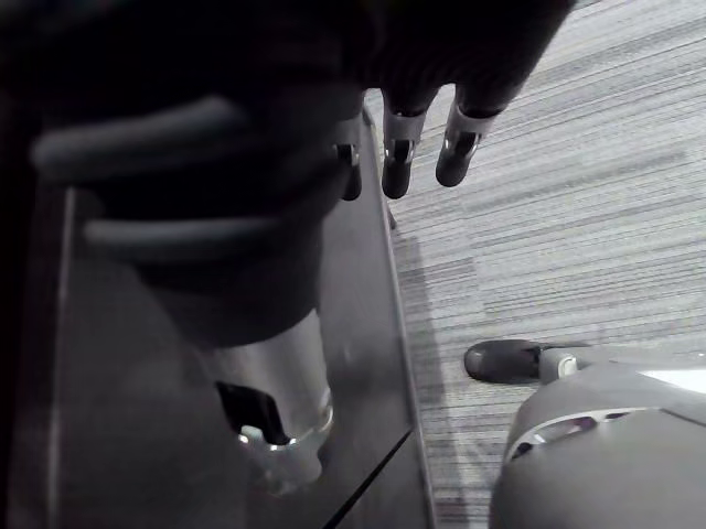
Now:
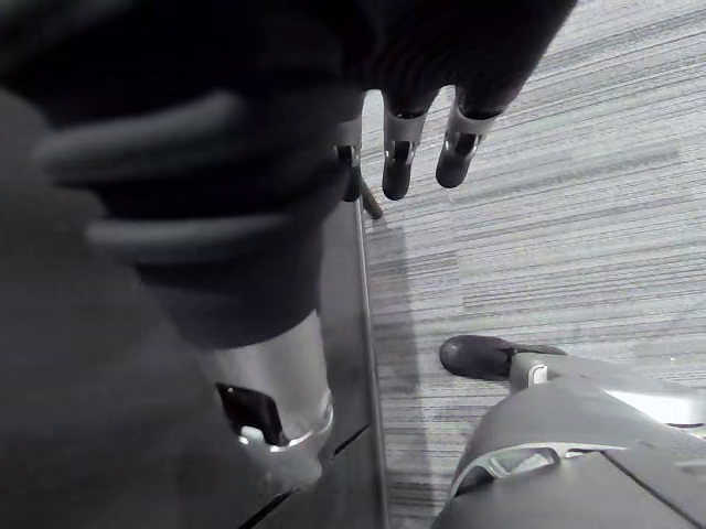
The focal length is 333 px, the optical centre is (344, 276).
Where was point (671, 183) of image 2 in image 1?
[680, 183]
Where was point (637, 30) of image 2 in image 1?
[632, 42]
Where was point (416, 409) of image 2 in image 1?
[443, 420]
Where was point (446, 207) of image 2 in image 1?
[460, 216]
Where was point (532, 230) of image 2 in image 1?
[547, 234]
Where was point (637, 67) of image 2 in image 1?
[635, 76]
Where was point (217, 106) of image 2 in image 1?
on the gripper
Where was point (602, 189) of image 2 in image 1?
[614, 191]
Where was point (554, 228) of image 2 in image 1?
[569, 231]
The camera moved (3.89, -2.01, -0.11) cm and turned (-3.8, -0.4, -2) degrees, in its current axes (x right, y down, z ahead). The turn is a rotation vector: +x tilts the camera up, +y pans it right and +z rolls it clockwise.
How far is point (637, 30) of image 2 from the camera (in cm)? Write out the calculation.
Match in image 1: (632, 42)
Lens distortion: too large to triangulate
Depth by eye ≈ 58.7 cm
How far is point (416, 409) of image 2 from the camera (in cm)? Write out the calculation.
Match in image 1: (443, 420)
Lens distortion: small
Corrected for the turn = (443, 420) rotated by (3.8, 0.4, 2) degrees = (438, 398)
Shift in x = 438 - 416 = 22 px
Pixels from centre = 438 - 344 = 94 px
Depth = (focal length × move right - pixels from centre × move ahead) / shift = (333 × 3.89 - 94 × (-0.11)) / 22 = (1295.37 - (-10.34)) / 22 = 1305.71 / 22 = 59.4 cm
